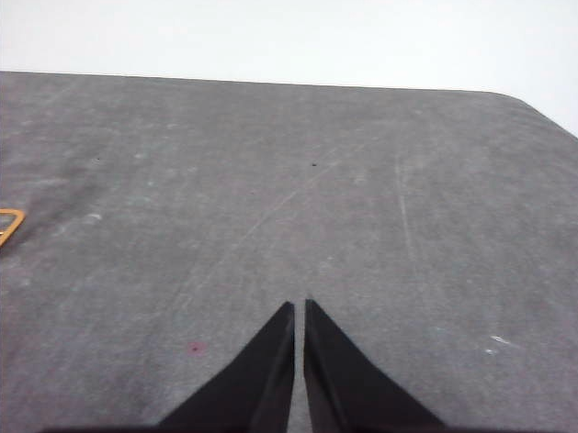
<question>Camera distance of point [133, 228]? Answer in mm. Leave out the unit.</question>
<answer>343</answer>
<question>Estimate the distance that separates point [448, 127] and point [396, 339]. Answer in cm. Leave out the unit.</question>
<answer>40.1</answer>
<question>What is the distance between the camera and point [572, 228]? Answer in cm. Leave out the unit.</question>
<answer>37.7</answer>
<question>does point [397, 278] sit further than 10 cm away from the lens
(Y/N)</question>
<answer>Y</answer>
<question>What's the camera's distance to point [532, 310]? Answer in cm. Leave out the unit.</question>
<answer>28.9</answer>
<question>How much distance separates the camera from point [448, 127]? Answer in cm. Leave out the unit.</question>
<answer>57.2</answer>
